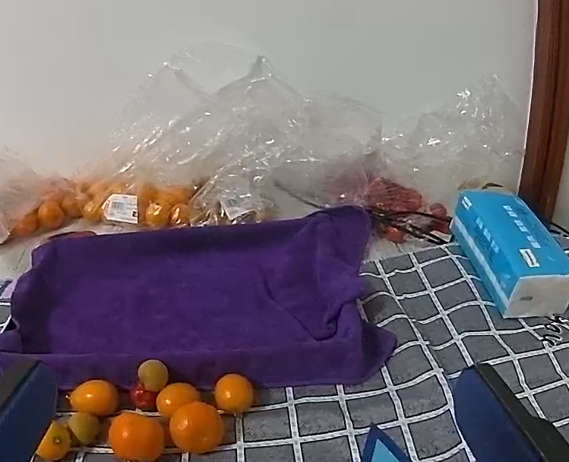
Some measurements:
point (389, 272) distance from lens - 51 centimeters
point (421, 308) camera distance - 46 centimeters
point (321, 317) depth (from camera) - 45 centimeters
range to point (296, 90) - 65 centimeters
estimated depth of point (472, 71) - 65 centimeters
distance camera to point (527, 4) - 60 centimeters
